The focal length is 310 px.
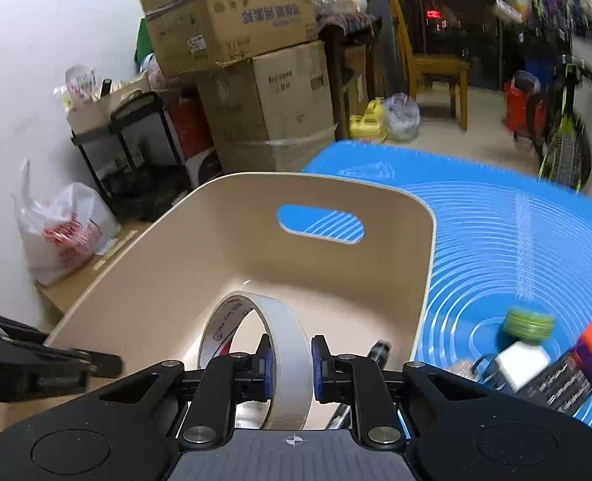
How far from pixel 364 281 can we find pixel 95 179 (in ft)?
3.558

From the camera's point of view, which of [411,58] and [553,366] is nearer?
[553,366]

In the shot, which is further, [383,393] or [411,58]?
[411,58]

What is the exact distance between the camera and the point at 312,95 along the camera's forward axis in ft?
3.244

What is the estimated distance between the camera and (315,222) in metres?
0.405

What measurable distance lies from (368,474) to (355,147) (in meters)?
0.567

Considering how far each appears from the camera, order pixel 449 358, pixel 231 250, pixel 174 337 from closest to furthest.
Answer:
pixel 449 358, pixel 174 337, pixel 231 250

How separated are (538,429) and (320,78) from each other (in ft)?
3.762

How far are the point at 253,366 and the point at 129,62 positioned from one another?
142.2 cm

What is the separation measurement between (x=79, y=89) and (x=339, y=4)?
97.6 centimetres

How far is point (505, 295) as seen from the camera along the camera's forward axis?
266mm

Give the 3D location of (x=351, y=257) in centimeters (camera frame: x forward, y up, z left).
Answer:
(27.4, -1.5, -4.8)

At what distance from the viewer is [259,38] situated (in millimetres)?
735

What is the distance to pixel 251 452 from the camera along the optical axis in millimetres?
49

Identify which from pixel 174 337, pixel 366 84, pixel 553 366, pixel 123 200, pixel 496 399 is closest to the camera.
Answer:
pixel 496 399

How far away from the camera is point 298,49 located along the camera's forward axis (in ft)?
2.834

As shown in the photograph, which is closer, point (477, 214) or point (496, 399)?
point (496, 399)

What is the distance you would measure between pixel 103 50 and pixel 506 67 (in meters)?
3.043

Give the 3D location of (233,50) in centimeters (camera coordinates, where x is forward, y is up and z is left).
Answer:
(68.4, 48.9, 15.5)

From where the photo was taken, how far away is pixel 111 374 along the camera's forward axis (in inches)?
7.72

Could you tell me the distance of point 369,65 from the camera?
1497 mm

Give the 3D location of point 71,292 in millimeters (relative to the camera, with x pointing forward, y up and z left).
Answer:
(748, -136, 664)

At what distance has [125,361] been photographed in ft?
0.712
